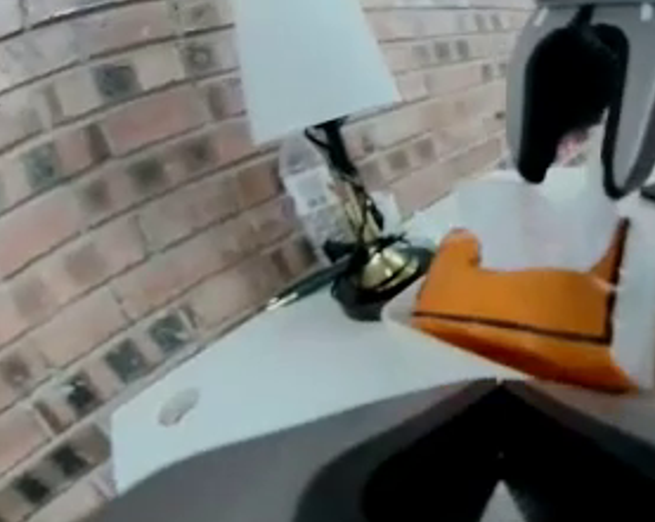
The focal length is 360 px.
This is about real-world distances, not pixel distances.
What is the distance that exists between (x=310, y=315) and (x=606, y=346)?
36.7 cm

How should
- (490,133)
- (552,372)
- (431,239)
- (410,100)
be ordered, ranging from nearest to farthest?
(552,372), (431,239), (410,100), (490,133)

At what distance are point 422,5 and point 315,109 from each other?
0.507 meters

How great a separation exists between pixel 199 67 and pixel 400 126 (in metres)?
0.342

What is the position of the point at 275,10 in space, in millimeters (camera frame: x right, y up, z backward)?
(-61, 212, -283)

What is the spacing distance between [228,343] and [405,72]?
532 mm

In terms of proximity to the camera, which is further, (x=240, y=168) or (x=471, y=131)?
(x=471, y=131)

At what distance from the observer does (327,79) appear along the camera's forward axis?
28.9 cm

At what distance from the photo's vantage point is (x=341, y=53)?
11.41 inches

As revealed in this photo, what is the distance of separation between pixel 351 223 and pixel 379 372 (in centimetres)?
17.2

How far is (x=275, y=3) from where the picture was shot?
0.281 metres

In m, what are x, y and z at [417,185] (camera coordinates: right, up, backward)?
(0.162, 0.142, -0.647)

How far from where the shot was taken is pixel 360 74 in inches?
11.71

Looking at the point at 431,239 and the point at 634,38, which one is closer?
the point at 634,38

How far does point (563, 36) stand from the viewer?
144mm

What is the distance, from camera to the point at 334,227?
1.668 ft

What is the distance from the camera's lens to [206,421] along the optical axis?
1.197 feet

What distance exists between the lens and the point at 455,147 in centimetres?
68.4

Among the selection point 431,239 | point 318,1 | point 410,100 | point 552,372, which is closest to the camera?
point 552,372

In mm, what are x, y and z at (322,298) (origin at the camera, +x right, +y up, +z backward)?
(-7, -50, -497)

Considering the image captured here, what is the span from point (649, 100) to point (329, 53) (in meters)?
0.258

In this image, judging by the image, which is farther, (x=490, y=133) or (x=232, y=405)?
(x=490, y=133)

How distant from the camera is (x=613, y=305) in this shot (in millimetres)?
136
